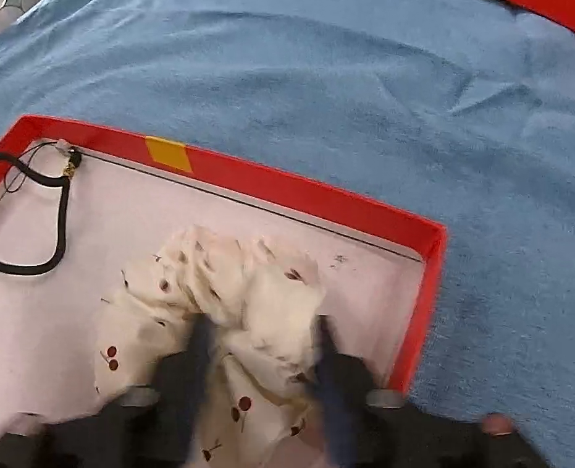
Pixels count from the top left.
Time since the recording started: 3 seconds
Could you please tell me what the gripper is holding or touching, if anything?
The gripper's fingers appear to be at the crumpled cream fabric with dark red dots, though the blur makes it hard to tell whether they are gripping it.
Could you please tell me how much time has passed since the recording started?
3 seconds
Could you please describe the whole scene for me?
A shallow tray with a pale inside and a colored rim sits on blue fabric. Inside it are a crumpled cream cloth with dark red dots and a thin black cord. Blurry dark gripper fingers reach in from the bottom of the photo.
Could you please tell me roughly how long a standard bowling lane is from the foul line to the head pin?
About 18.3 metres (60 feet)
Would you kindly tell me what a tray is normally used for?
A tray is normally used for holding or carrying items together.
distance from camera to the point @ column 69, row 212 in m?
Around 0.182 m.
